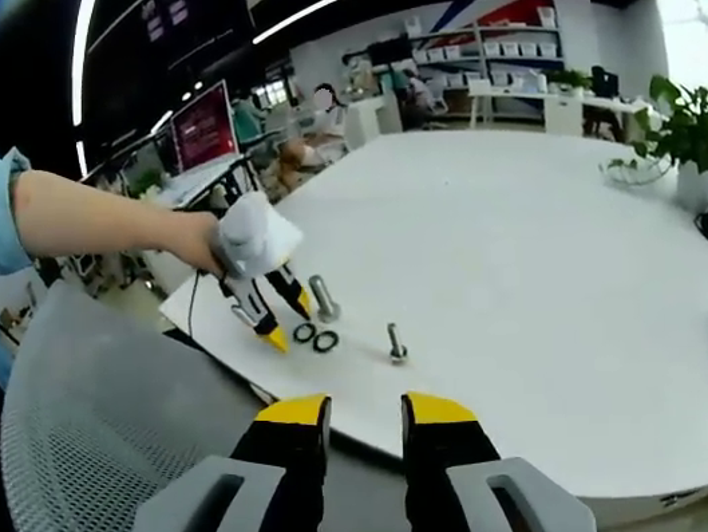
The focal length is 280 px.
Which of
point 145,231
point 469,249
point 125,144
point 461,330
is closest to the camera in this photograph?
point 145,231

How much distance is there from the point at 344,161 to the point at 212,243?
860 millimetres

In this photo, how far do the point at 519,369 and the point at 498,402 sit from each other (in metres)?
0.047

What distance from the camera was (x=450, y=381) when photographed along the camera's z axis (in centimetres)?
26.9

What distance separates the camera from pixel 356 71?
396.8cm

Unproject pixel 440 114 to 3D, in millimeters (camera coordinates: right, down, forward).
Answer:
(1423, -2488, 4039)

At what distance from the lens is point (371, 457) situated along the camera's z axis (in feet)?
0.749

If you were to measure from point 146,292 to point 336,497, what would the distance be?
12.008 ft

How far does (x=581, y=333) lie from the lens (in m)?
0.252

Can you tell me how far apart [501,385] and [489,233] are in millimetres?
284

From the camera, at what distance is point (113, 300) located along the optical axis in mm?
3035

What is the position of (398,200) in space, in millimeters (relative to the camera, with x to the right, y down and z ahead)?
(101, -151, 636)

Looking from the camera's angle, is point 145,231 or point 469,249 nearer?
point 145,231

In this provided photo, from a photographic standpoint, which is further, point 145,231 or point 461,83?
point 461,83

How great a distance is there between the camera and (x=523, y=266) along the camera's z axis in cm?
36.7

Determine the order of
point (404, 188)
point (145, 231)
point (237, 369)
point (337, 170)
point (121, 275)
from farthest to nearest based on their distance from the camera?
point (121, 275) → point (337, 170) → point (404, 188) → point (237, 369) → point (145, 231)

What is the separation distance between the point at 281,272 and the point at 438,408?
0.951 ft

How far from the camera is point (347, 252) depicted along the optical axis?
1.691 feet

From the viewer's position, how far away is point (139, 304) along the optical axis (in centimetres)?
264.3

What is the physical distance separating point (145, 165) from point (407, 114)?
14.916 ft

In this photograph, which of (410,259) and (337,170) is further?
(337,170)

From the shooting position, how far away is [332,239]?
0.572 metres

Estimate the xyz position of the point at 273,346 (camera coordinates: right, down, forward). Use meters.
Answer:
(-0.103, 0.102, 0.343)
